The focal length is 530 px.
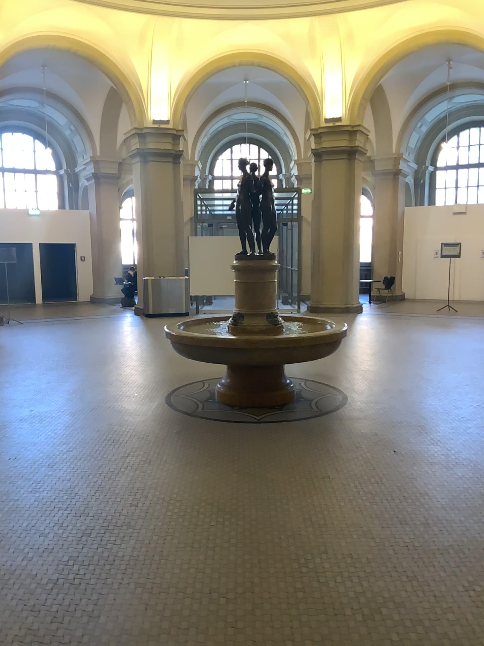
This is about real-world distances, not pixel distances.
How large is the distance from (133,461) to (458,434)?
2671 millimetres

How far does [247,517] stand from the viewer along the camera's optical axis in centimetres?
315

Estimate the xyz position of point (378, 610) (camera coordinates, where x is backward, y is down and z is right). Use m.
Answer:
(-2.33, 1.28, 0.60)

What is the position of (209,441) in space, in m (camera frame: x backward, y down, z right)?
(-4.42, 1.04, -0.26)

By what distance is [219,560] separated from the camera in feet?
8.89

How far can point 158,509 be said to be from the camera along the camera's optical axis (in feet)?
10.6

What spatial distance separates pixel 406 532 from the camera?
2967 mm

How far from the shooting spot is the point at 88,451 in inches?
165

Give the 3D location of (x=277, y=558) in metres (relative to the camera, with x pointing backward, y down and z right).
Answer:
(-2.73, 1.23, 0.19)

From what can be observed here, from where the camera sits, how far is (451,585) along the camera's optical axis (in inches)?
98.3

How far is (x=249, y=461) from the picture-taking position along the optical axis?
13.1 feet

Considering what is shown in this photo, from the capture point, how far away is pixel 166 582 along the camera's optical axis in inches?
99.6

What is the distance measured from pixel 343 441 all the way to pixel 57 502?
88.3 inches

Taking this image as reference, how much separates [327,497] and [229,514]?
0.66 meters

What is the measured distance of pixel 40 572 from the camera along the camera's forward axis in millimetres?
2611
